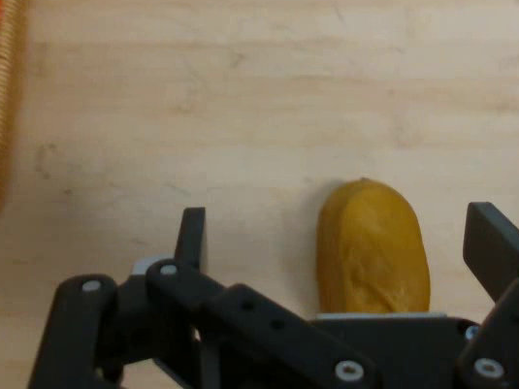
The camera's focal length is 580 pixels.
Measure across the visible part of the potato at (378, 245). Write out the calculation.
True span ≈ 5.9 cm
Edge pixels: (315, 245), (423, 245)
Apparent span = 423 - 315 = 108 px
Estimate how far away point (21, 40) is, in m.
0.377
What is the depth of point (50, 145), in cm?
35.9
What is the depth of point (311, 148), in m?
0.356
